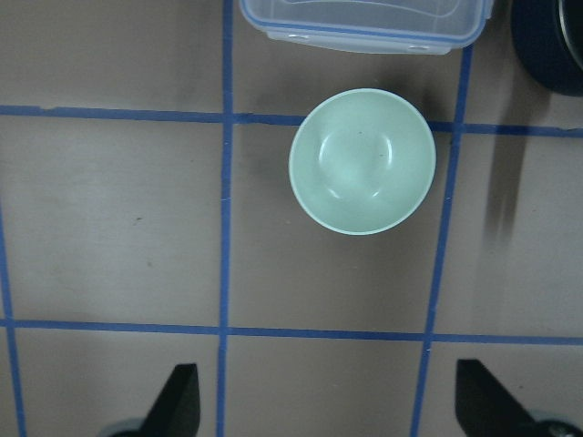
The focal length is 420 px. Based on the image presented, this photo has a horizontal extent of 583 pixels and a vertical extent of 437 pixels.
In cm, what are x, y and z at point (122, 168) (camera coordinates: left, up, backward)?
(17.9, 5.2, -44.4)

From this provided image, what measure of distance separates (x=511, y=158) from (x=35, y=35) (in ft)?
1.64

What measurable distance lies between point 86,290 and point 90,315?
3.0 centimetres

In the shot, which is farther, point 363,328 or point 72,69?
point 363,328

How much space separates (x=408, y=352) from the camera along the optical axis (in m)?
0.50

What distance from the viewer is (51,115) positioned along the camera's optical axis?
0.43 meters

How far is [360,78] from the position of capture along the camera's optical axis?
0.43 metres

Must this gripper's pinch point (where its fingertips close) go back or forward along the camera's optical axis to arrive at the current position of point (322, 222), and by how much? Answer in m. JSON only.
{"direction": "forward", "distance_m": 0.244}

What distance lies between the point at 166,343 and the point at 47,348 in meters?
0.14

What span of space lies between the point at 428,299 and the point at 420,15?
29.6 centimetres

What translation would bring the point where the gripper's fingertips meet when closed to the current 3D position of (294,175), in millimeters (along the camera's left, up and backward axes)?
(11, 98, -237)

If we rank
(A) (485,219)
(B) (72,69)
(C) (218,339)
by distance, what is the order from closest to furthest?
1. (B) (72,69)
2. (A) (485,219)
3. (C) (218,339)

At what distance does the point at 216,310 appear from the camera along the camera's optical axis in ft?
1.58

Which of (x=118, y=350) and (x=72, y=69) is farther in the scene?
(x=118, y=350)

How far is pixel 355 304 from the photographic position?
0.48 meters

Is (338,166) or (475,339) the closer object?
(338,166)

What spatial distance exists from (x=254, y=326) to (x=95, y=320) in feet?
0.60

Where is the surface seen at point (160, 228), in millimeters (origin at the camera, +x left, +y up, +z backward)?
(144, -11, -459)

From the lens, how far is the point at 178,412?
121mm

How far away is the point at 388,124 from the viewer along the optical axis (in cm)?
41.7

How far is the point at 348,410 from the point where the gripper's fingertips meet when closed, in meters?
0.40

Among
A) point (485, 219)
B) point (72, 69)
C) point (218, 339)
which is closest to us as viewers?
point (72, 69)

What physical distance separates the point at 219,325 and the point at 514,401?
1.328 feet

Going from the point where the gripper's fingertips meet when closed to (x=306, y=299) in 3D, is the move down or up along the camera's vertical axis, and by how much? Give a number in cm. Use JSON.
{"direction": "down", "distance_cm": 3.5}

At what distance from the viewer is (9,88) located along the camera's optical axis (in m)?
0.42

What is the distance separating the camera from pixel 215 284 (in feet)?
1.56

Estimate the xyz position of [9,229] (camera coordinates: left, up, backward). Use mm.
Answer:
(308, -12, -458)
